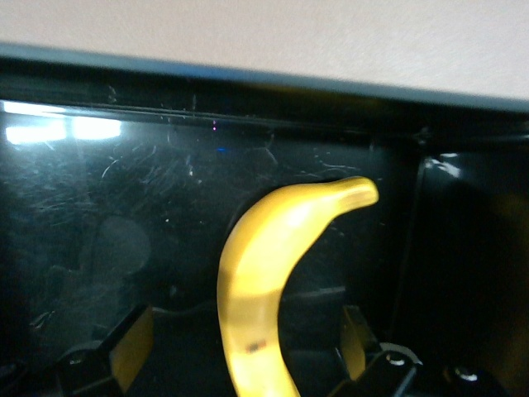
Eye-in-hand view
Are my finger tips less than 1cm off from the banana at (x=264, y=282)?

Nope.

